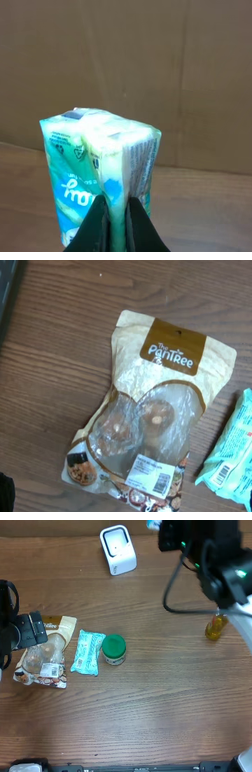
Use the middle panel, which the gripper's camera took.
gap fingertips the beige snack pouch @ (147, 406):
19.1 cm.
